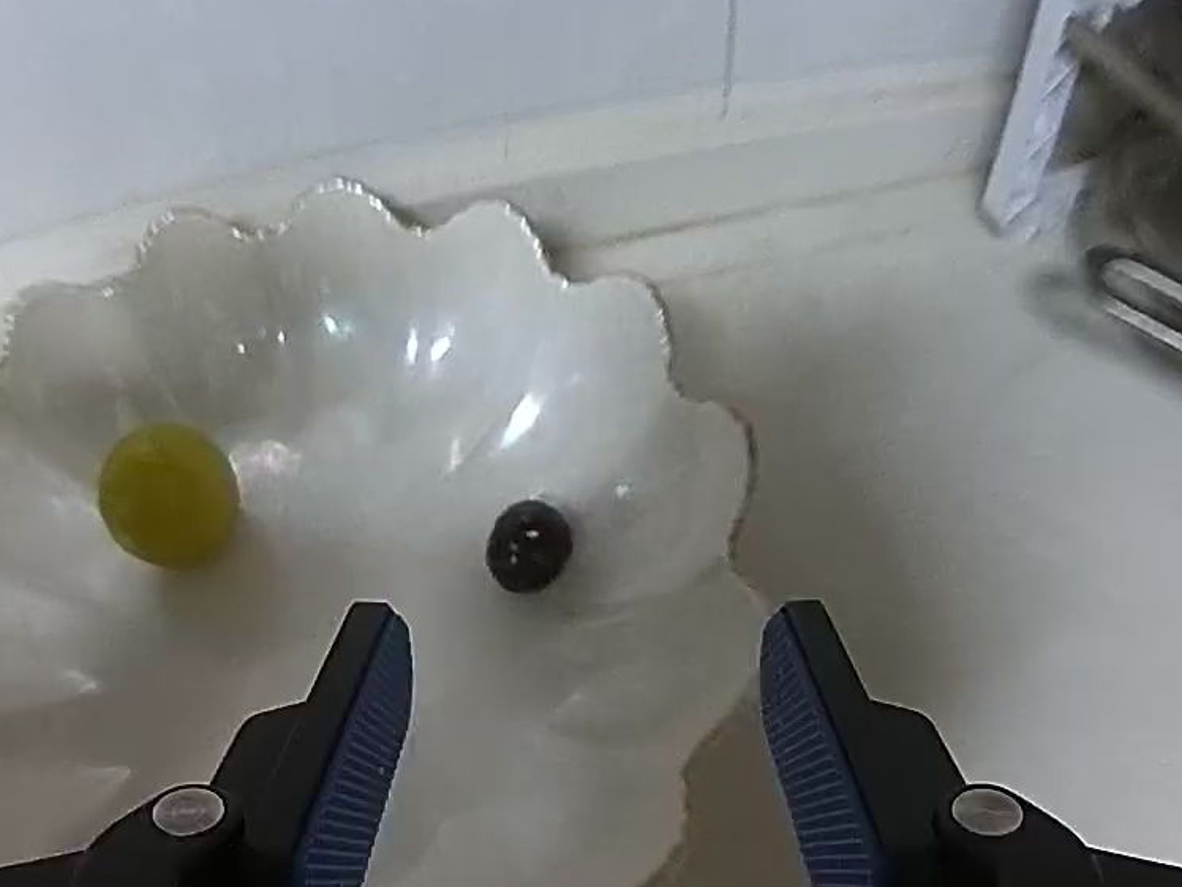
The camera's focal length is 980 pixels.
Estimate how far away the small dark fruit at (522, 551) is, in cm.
30.9
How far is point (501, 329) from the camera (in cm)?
33.2
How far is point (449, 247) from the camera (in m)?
0.34
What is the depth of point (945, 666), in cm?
29.1
